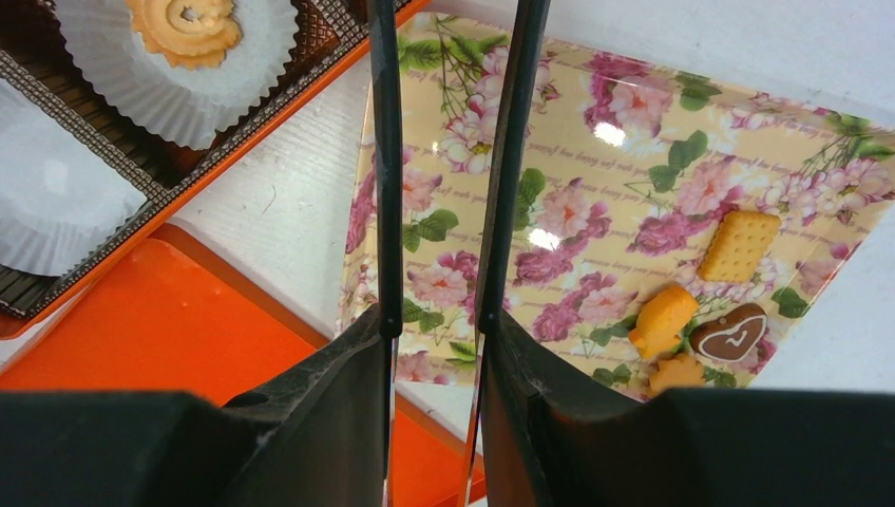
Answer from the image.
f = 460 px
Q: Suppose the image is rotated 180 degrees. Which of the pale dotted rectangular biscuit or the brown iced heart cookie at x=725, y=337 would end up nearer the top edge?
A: The brown iced heart cookie.
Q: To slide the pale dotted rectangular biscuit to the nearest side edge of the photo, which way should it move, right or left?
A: Right.
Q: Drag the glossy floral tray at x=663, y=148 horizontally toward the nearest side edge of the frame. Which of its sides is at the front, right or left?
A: Right.
